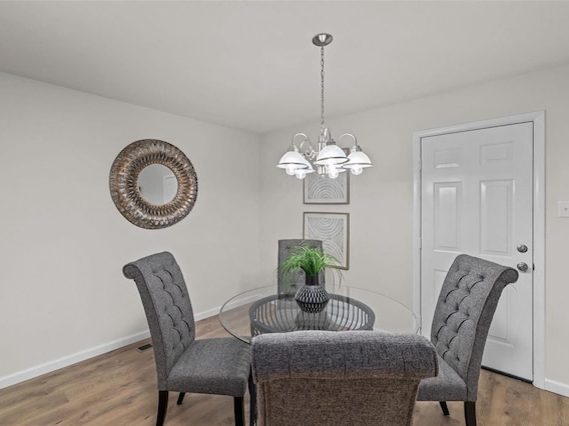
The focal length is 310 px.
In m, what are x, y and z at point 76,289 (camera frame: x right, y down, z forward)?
(-1.82, 0.67, 2.74)

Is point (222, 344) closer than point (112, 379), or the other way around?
point (222, 344)

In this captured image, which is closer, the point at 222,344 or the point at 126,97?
the point at 222,344

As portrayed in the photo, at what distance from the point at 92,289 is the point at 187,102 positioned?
6.40 ft

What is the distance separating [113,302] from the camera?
9.78 feet

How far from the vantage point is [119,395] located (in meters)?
2.24

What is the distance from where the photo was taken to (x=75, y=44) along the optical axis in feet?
6.33

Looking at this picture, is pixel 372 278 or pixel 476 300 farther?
pixel 372 278

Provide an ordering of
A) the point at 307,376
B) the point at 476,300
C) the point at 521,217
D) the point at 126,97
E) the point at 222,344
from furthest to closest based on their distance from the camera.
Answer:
the point at 126,97
the point at 521,217
the point at 222,344
the point at 476,300
the point at 307,376

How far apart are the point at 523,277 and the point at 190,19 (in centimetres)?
289

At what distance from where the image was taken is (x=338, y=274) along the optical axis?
11.8 ft

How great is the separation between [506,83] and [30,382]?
4.39 metres

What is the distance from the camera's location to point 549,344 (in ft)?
7.48

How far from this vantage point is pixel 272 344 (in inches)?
34.4

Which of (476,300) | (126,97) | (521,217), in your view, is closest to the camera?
(476,300)

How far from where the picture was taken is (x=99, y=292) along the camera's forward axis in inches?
113

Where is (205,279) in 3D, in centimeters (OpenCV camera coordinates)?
(-95, 81, 379)

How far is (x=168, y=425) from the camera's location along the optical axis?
6.31 feet

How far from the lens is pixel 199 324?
3559mm

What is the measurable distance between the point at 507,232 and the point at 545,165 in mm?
553

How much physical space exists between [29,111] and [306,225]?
283 centimetres

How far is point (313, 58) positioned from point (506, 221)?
1.94m

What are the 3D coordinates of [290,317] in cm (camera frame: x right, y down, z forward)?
(3, 62, 185)
